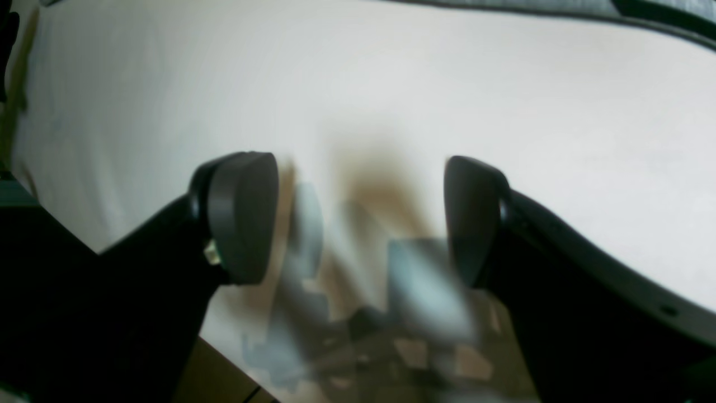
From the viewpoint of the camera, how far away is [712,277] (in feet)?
0.281

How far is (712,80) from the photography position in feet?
0.276

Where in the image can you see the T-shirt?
(559,6)
